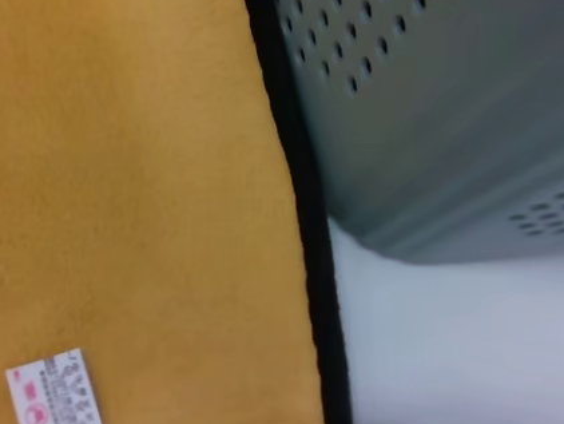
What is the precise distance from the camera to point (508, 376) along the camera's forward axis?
0.957 feet

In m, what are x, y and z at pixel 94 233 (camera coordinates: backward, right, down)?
(-0.254, -0.059, 0.007)

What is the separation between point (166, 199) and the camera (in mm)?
263

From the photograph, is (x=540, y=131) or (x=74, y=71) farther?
(x=74, y=71)

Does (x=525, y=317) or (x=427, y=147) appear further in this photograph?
(x=525, y=317)

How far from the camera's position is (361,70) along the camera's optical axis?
229mm

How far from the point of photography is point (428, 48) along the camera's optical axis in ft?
0.65

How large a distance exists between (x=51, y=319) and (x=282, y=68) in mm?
110

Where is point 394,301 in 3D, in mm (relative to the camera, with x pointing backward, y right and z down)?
(-286, 40, 32)

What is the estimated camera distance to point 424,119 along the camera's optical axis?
211 mm

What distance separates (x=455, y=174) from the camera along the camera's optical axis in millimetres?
217

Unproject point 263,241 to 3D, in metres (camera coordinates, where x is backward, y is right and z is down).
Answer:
(-0.268, -0.006, 0.010)

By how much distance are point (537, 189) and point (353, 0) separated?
0.07m

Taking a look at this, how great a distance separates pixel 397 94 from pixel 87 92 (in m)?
0.10

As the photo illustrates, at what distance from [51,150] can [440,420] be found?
157mm

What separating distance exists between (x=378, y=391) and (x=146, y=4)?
0.499 ft

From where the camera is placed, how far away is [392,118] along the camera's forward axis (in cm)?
22.3

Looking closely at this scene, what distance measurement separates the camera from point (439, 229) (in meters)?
0.25

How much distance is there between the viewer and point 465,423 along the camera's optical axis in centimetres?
28.0

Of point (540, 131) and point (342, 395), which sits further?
point (342, 395)

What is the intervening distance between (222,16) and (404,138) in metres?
0.09
